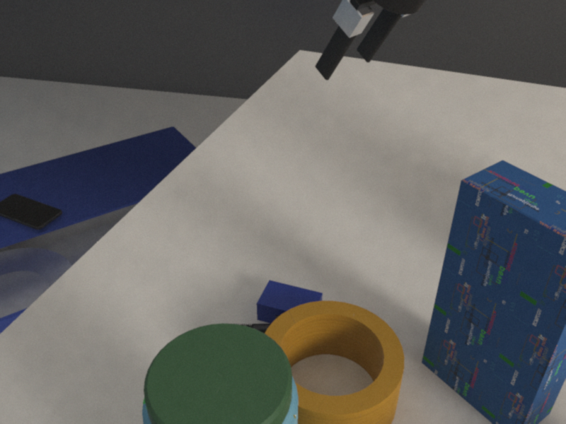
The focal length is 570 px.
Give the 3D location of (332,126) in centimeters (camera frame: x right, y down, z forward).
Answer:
(6.9, -12.1, 80.8)

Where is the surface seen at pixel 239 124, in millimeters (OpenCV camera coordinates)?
(-62, -125, 814)

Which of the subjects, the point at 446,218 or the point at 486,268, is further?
the point at 446,218

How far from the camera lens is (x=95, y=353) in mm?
479

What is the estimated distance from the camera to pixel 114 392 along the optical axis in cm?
44.7

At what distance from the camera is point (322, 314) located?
0.45 metres

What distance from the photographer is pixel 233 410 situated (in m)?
0.28

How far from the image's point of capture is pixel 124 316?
1.681 ft

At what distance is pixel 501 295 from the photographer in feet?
1.22

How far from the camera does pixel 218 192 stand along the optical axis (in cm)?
67.3

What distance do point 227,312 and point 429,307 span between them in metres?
0.18

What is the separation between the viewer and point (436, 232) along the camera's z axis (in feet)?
2.00

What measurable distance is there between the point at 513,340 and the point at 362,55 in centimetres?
30.7

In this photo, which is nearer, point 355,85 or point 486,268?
point 486,268

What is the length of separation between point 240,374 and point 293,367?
0.18 metres

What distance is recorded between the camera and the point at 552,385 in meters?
0.39

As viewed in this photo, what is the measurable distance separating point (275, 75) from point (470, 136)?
342 mm

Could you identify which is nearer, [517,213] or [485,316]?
[517,213]

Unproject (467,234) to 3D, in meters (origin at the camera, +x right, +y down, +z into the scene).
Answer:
(0.121, 0.015, 0.378)

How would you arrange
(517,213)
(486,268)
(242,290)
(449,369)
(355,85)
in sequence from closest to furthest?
(517,213), (486,268), (449,369), (242,290), (355,85)

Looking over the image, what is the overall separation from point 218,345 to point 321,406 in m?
0.11

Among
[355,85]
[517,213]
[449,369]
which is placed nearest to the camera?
[517,213]

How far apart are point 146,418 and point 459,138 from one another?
0.61m
